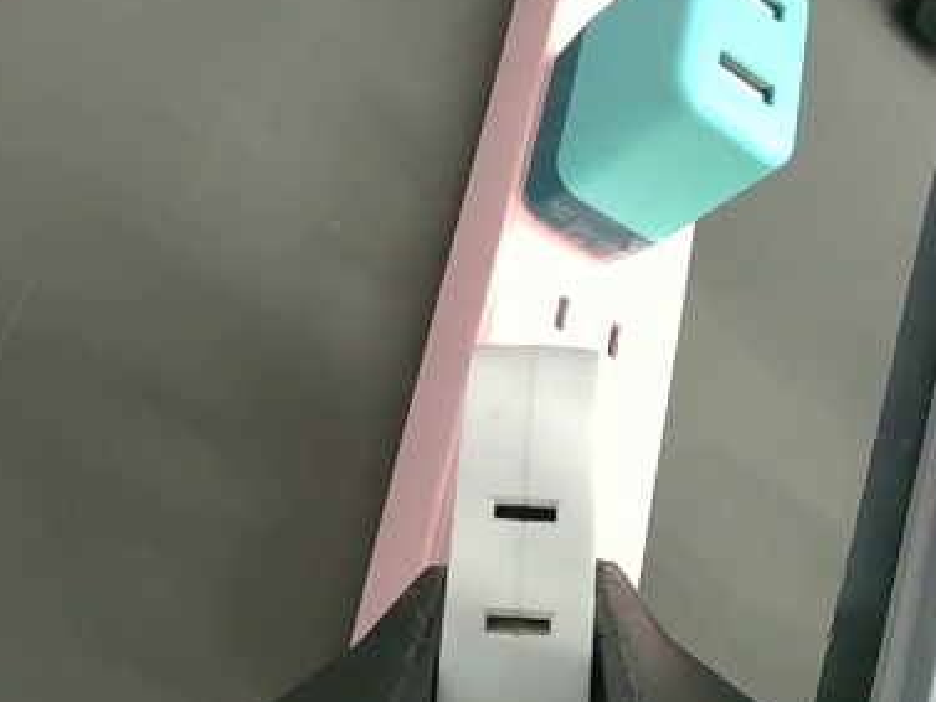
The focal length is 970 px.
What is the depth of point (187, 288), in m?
0.173
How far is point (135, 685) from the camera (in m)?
0.156
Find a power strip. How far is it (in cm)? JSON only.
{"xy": [525, 286], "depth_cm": 17.9}
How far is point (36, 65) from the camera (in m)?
0.167
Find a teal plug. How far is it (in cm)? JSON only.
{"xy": [674, 100], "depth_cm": 14.9}
